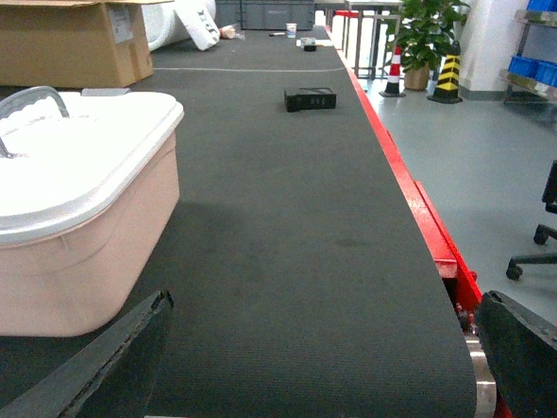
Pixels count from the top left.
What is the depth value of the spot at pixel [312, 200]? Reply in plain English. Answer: The spot at pixel [312, 200] sits 591 millimeters from the camera.
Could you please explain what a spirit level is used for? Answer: A spirit level is used to check whether a surface is perfectly horizontal or vertical.
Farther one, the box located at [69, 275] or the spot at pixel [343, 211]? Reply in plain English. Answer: Between the box located at [69, 275] and the spot at pixel [343, 211], the more distant from the lens is the spot at pixel [343, 211].
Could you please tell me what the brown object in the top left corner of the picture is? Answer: A cardboard box
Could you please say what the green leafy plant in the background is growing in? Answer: A plant pot
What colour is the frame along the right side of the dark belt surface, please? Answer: The frame along the right side is red.
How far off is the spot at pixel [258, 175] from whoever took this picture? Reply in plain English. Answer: From the lens, the spot at pixel [258, 175] is about 675 millimeters away.
